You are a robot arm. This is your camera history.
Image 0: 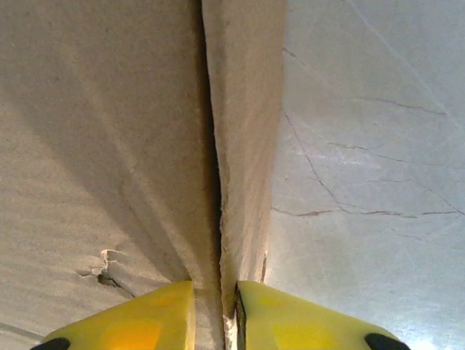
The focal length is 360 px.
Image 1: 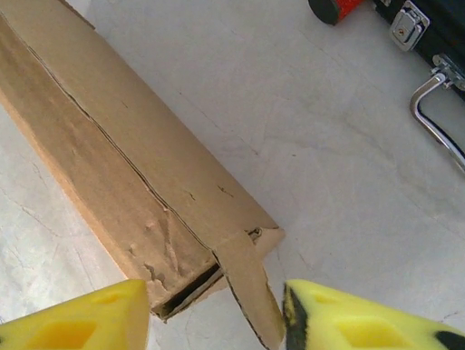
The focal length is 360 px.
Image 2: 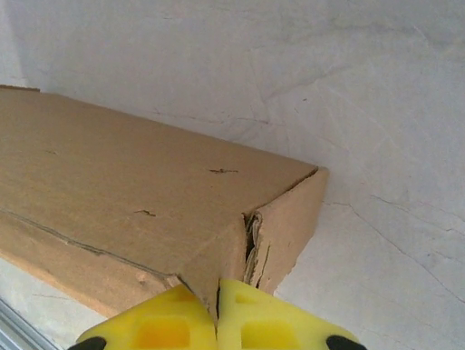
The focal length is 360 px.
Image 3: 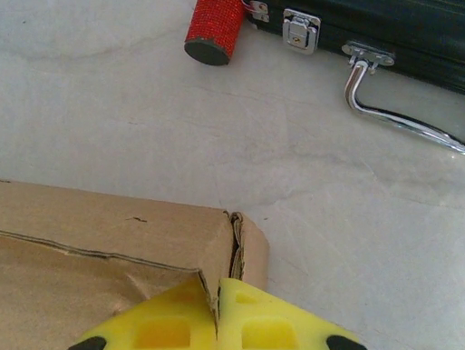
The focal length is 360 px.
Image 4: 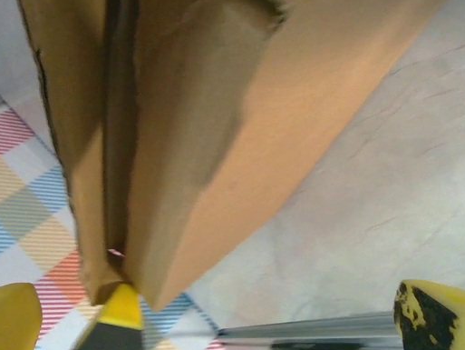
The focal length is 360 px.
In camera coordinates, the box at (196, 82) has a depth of 4 inches.
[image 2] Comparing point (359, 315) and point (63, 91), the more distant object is point (63, 91).
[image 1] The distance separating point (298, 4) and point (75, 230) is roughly 12 inches.
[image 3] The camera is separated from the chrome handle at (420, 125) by 10 inches.
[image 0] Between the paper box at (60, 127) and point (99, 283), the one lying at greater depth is point (99, 283).
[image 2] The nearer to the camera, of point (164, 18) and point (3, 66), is point (164, 18).
